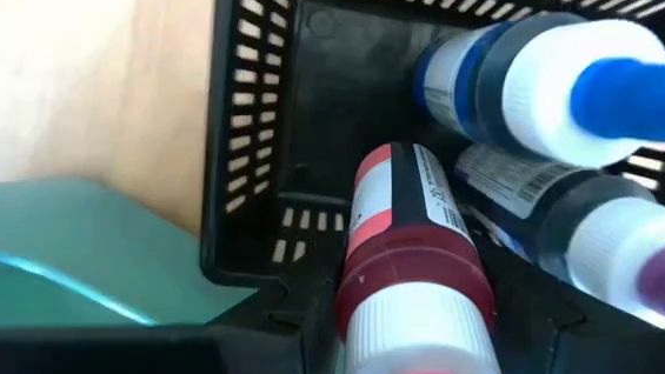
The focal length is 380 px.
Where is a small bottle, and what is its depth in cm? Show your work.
Location: (557, 86)
Endpoints: (574, 164), (592, 22)
Apparent size = sqrt((592 - 574)^2 + (164 - 22)^2) = 143 px
Real size: about 2.7 cm
Depth = focal length * real size / apparent size = 380 * 2.7 / 143 = 7.2 cm
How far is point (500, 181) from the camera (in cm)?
11.7
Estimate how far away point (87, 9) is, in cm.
14.4
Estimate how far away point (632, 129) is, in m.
0.06
